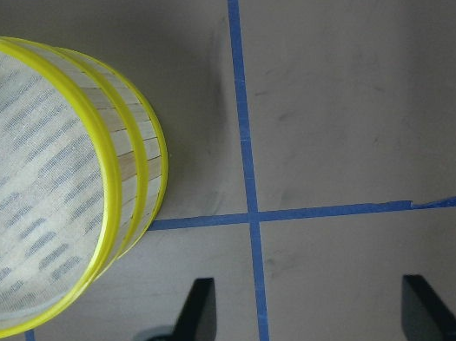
The trays at (53, 188) sits 23.1 cm from the gripper's fingertips.
